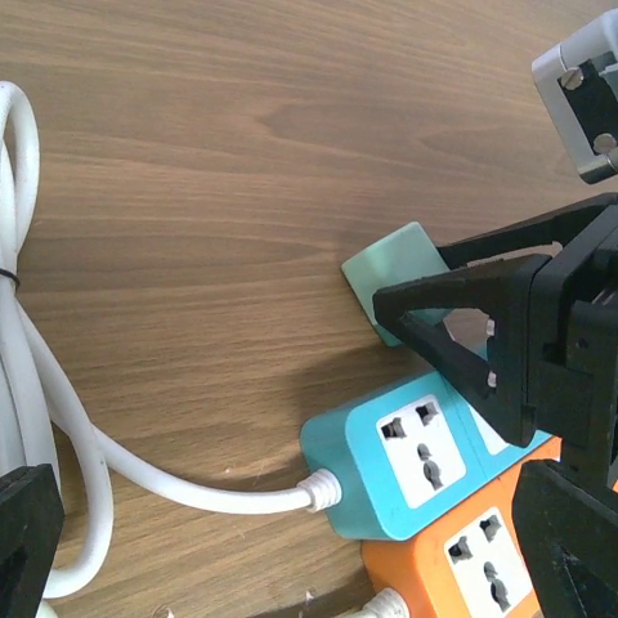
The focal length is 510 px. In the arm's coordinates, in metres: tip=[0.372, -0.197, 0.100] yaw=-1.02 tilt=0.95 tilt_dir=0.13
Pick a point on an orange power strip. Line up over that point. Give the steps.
Orange power strip: at (415, 567)
Going straight down, the gripper lands at: (156, 509)
Gap right in the image: about 0.084 m
Gap up in the image: about -0.020 m
Image right, in the arm's axes = (cos(yaw), sin(yaw)) = (cos(-1.02), sin(-1.02)) = (0.523, -0.852)
Image up, in the arm's axes = (-sin(yaw), cos(yaw)) = (0.852, 0.523)
Move = gap right * image right + gap up * image up = 0.084 * (0.523, -0.852) + (-0.020) * (0.852, 0.523) = (0.027, -0.082) m
Target = tip + move = (0.372, -0.197) + (0.027, -0.082) = (0.399, -0.279) m
Length of the move = sqrt(0.027^2 + (-0.082)^2) = 0.086 m
Lined up already (within 0.02 m)? 0.086 >= 0.02, so no
